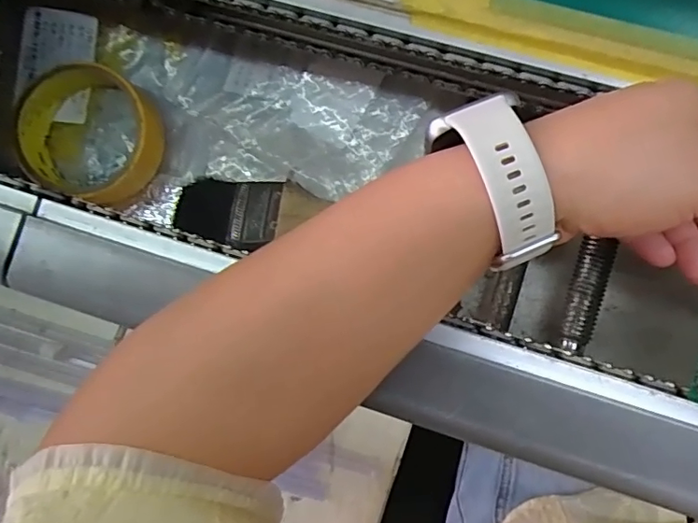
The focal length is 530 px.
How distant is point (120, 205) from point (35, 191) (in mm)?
76

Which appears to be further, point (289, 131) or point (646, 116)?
point (289, 131)

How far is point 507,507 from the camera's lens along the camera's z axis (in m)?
0.401

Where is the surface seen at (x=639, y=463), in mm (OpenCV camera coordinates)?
(126, 88, 223)

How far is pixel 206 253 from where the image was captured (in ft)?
0.873

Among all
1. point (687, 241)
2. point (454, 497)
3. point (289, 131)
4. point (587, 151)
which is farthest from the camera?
point (454, 497)

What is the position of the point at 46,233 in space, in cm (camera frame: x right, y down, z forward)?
(-15.1, -1.4, 27.4)

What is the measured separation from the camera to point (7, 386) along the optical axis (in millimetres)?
549

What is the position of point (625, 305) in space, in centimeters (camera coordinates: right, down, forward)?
(17.9, 2.9, 33.4)

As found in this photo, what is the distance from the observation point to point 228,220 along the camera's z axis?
332 millimetres

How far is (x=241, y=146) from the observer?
36.0 cm

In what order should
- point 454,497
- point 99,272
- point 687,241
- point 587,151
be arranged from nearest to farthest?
1. point 587,151
2. point 687,241
3. point 99,272
4. point 454,497

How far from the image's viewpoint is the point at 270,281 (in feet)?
0.642

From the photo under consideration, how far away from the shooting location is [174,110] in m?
0.375

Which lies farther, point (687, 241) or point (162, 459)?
point (687, 241)

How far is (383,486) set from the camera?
0.472m

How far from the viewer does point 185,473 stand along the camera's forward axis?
0.192m

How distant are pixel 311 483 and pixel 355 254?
1.140ft

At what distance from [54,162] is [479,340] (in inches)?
12.52

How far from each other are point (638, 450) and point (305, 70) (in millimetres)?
287

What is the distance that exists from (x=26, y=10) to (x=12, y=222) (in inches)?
7.68

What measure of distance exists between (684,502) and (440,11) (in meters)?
0.247

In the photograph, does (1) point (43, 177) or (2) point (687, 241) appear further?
(1) point (43, 177)
